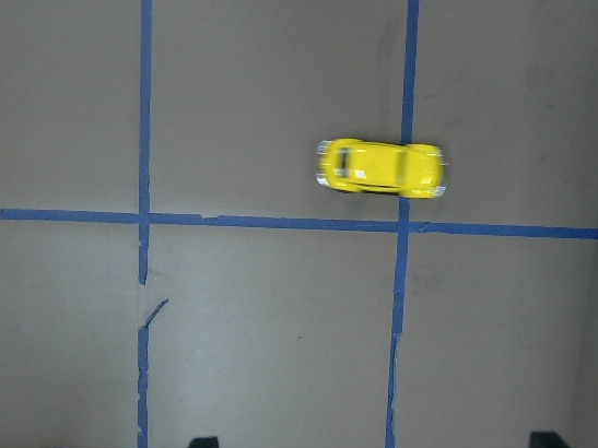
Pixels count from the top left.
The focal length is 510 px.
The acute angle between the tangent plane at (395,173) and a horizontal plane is 2°.
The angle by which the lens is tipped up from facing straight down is 6°.
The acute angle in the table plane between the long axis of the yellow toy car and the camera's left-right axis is 5°.
